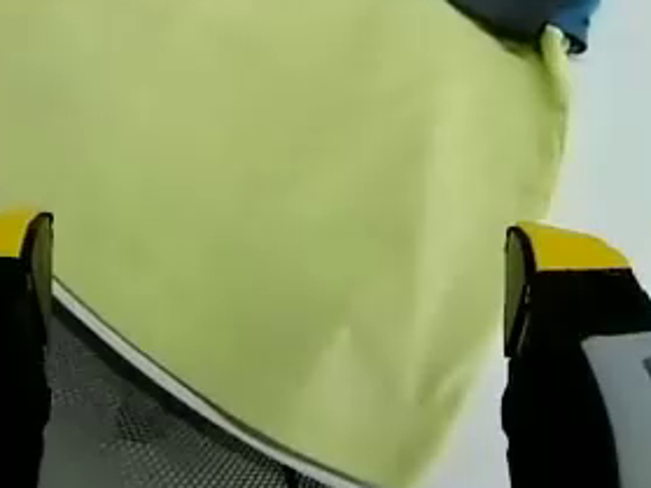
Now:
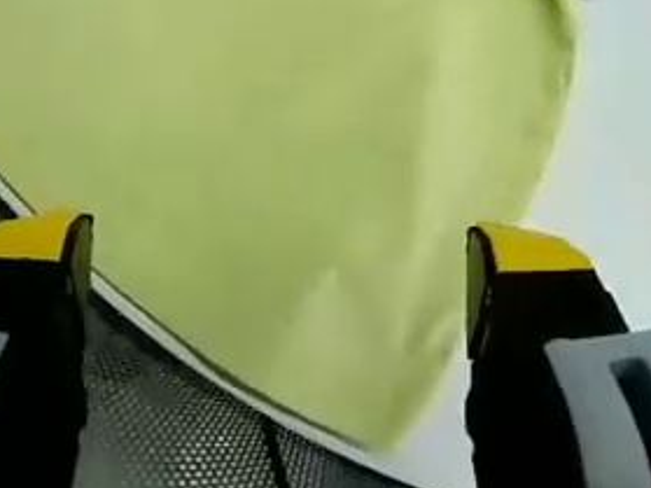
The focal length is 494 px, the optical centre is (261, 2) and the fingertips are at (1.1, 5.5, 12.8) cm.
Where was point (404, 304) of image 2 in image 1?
[413, 359]
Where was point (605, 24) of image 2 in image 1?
[598, 81]
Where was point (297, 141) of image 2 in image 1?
[304, 214]
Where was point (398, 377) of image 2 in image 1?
[408, 430]
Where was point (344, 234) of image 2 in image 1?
[351, 297]
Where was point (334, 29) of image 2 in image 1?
[337, 109]
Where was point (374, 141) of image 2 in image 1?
[377, 211]
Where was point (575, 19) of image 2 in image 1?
[566, 82]
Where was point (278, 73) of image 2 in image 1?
[284, 153]
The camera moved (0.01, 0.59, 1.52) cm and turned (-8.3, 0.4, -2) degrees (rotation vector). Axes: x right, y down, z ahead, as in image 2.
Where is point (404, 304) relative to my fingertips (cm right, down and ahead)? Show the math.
Same point in image 1: (413, 359)
Lens distortion: too large to triangulate
Estimated depth ≈ 14.5 cm
Right of the camera ≈ 5.0 cm
Down from the camera ≈ 10.6 cm
Offset = (right, down, depth) − fingertips = (5.0, 10.6, 14.5) − (1.1, 5.5, 12.8) = (3.9, 5.1, 1.7) cm
Between the fingers? no
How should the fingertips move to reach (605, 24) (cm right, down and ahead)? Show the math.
Same point in image 1: (598, 81)
Lens distortion: too large to triangulate
Estimated depth ≈ 21.3 cm
Right of the camera ≈ 18.0 cm
Down from the camera ≈ 1.2 cm
Offset = (right, down, depth) − fingertips = (18.0, 1.2, 21.3) − (1.1, 5.5, 12.8) = (16.9, -4.3, 8.5) cm
Between the fingers? no
